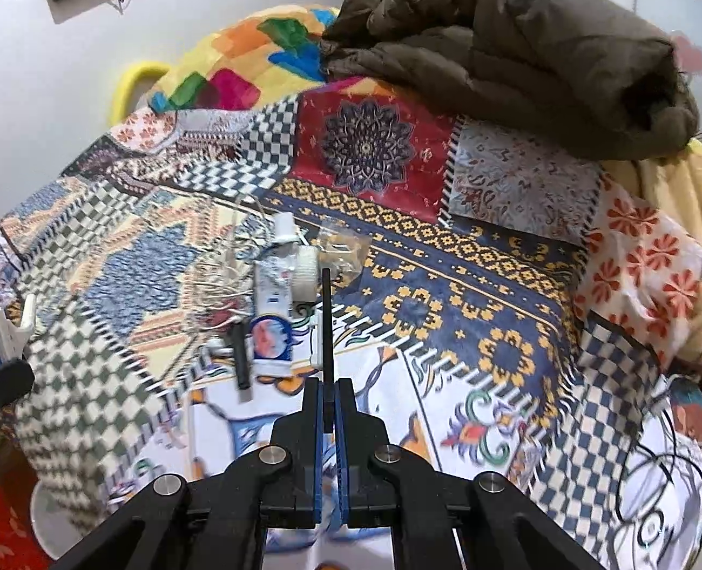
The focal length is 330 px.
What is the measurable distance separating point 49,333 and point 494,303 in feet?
1.331

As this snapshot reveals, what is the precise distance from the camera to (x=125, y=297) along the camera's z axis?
25.1cm

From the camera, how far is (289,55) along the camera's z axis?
0.531 metres

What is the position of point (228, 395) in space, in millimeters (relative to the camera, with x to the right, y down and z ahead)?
(-78, 71, 195)

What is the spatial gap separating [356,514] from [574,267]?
0.995 ft

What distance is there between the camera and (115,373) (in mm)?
204

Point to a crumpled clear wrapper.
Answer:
(342, 250)

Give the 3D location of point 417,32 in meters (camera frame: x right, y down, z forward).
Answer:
(0.083, -0.292, 0.298)

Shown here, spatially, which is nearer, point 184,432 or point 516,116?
point 184,432

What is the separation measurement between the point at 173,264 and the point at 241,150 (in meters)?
0.255

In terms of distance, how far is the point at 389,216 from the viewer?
28.4 cm

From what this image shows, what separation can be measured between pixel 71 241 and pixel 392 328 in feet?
1.370

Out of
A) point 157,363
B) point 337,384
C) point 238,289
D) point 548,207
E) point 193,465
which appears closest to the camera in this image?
point 337,384

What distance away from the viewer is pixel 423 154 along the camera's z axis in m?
0.331

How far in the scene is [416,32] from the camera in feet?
0.981

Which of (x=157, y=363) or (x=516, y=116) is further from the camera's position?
(x=516, y=116)

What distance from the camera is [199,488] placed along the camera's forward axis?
62 millimetres

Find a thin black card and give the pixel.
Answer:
(327, 339)

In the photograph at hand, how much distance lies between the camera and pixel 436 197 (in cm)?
33.2
